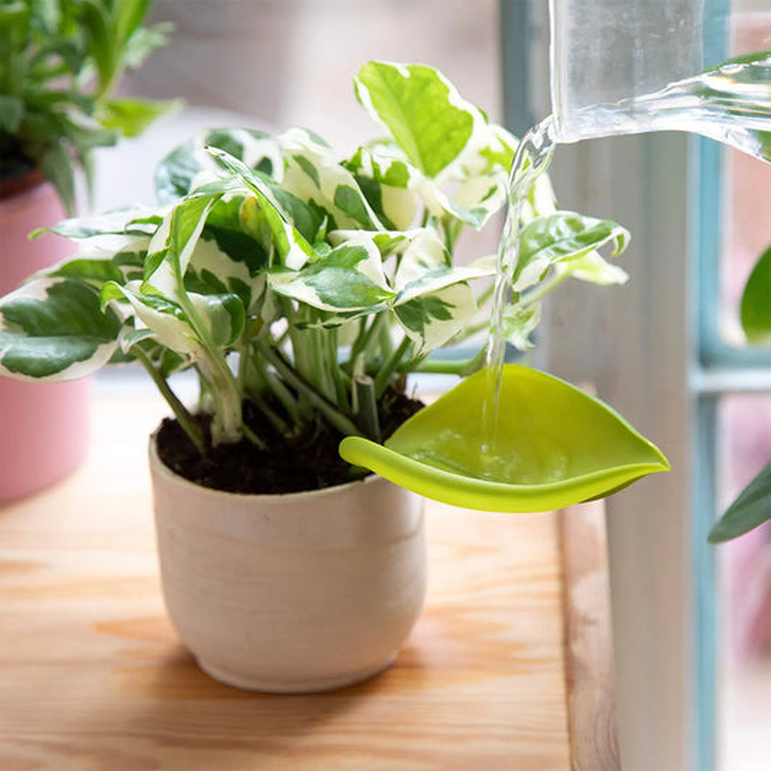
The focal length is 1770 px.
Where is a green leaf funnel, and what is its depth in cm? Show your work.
Pixel: (522, 446)
Edges: (340, 449), (653, 446)
Size in pixels = √((653 − 340)² + (449 − 446)²) = 313 px
Real size ≈ 13.6 cm
Depth = focal length × real size / size in pixels = 1770 × 13.6 / 313 = 76.9 cm
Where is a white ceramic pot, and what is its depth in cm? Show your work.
Pixel: (290, 579)
Edges: (162, 564), (423, 596)
Size in pixels = √((423 − 162)² + (596 − 564)²) = 263 px
Real size ≈ 11.9 cm
Depth = focal length × real size / size in pixels = 1770 × 11.9 / 263 = 80.1 cm
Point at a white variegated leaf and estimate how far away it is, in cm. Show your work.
Pixel: (272, 214)
Edges: (214, 149), (304, 263)
Size in pixels = √((304 − 214)² + (263 − 149)²) = 145 px
Real size ≈ 5.8 cm
Depth = focal length × real size / size in pixels = 1770 × 5.8 / 145 = 70.8 cm
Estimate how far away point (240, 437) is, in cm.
81.3
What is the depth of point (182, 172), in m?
0.82
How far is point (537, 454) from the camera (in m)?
0.77
